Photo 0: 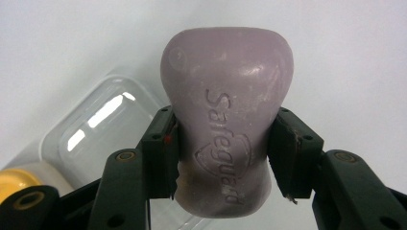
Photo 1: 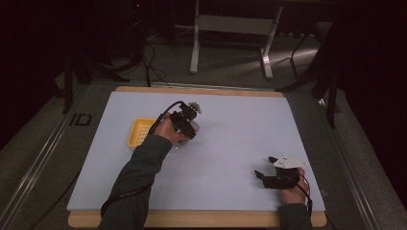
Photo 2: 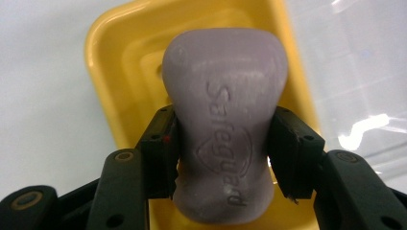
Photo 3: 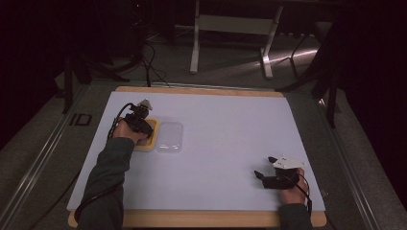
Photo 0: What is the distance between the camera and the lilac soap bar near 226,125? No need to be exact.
Estimated at 8 centimeters.
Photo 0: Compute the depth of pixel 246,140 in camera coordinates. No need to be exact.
It's roughly 8 centimeters from the lens.
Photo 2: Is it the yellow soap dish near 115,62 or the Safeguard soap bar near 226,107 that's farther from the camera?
The yellow soap dish, it's more distant.
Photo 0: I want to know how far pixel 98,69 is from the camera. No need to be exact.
About 17 centimeters.
